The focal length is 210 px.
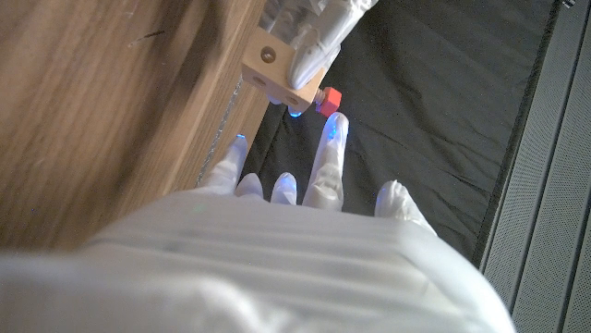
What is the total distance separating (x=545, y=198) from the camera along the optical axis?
1.14 meters

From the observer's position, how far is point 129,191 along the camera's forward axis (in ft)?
0.67

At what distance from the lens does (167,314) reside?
2.06 inches

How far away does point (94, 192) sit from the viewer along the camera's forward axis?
0.547 feet

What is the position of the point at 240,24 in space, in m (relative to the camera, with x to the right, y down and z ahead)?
(-0.080, -0.189, 0.284)

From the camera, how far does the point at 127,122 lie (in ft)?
0.56

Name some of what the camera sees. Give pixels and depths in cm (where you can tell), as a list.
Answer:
- screw [330, 99]
- wooden block [278, 67]: 15.7 cm

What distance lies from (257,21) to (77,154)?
0.29 m

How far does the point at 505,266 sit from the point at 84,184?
5.193ft

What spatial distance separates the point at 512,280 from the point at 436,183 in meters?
0.92

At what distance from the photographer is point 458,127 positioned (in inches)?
26.90

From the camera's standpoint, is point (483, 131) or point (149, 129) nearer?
point (149, 129)

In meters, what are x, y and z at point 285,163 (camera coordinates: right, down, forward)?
(-0.040, -0.029, 0.618)

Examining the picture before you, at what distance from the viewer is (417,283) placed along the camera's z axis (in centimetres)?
6.1

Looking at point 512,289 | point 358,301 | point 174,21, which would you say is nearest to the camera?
point 358,301

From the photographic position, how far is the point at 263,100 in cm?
54.0

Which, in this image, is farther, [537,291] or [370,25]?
[537,291]

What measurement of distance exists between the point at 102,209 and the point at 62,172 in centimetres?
5.4
